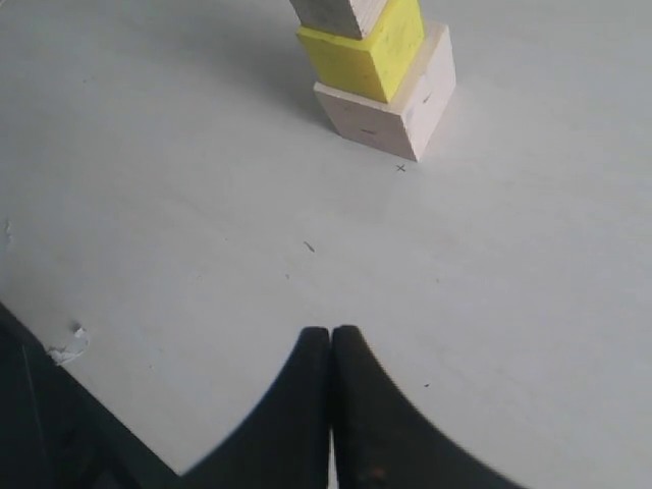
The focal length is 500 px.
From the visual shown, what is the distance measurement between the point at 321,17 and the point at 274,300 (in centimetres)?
23.8

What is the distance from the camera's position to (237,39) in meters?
0.56

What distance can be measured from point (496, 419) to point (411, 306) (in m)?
0.10

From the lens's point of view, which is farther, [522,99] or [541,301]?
[522,99]

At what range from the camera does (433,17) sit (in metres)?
0.48

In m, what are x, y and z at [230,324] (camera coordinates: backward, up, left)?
(-0.452, -0.089, 0.083)

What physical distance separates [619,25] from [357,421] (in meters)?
0.46

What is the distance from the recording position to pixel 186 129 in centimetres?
54.5

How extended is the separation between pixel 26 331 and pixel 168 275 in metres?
0.17

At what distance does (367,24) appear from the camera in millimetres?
311

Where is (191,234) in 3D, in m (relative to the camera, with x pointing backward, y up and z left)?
(-0.498, -0.009, 0.131)

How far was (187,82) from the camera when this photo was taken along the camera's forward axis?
567 millimetres

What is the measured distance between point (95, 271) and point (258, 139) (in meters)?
0.22

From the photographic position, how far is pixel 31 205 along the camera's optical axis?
0.59m

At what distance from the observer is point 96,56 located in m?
0.64

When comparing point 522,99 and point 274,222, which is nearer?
point 522,99

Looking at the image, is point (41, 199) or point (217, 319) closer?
point (217, 319)

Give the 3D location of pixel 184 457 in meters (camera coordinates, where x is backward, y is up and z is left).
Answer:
(-0.427, -0.196, 0.117)

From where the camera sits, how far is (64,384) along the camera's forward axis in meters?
0.51

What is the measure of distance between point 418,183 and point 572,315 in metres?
0.16

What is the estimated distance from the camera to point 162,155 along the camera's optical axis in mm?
545

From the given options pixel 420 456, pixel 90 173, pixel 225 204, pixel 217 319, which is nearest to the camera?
pixel 420 456

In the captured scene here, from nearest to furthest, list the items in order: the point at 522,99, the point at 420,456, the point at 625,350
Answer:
the point at 420,456 → the point at 625,350 → the point at 522,99
